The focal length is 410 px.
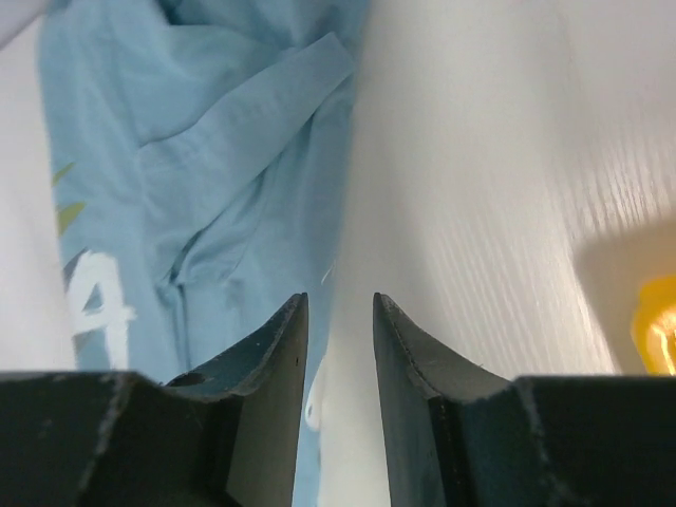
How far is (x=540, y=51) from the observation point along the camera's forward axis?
0.690 ft

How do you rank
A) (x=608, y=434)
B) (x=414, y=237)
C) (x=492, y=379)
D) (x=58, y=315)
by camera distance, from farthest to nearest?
(x=58, y=315) → (x=414, y=237) → (x=492, y=379) → (x=608, y=434)

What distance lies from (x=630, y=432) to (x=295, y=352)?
8.4 centimetres

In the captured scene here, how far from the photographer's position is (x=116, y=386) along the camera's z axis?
1.26 inches

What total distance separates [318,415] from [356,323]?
85 millimetres

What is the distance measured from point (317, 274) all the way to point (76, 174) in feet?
0.750

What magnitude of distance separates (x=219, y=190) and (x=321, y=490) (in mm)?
249

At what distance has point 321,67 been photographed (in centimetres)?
22.7

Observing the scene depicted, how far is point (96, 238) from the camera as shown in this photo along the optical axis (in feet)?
1.153

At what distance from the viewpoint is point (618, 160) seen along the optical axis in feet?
0.681

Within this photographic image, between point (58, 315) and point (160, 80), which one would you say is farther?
point (58, 315)

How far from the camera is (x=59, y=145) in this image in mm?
341

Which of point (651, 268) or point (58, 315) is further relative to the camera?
point (58, 315)

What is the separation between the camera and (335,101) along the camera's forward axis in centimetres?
24.0

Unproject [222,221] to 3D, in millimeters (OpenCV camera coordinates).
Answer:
(-82, -20, 293)

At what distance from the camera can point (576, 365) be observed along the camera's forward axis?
236 mm

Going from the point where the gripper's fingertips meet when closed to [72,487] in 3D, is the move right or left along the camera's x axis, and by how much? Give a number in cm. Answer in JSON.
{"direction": "left", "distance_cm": 1.7}

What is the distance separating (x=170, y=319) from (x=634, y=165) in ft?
1.112

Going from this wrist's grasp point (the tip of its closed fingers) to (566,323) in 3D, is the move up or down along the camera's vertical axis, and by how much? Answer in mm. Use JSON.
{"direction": "down", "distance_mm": 27}

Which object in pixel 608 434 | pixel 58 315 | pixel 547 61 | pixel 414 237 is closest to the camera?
pixel 608 434

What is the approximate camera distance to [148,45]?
0.265 meters

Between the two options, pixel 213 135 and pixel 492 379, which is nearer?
pixel 492 379

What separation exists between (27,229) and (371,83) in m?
0.354

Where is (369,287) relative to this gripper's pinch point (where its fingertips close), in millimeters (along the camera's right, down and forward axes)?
(23, 9, 124)

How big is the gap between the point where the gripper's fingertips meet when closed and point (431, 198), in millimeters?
123

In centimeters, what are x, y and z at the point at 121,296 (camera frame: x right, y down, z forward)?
(-18.9, 4.2, 35.9)

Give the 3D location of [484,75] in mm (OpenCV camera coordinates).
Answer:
(82, -96, 222)
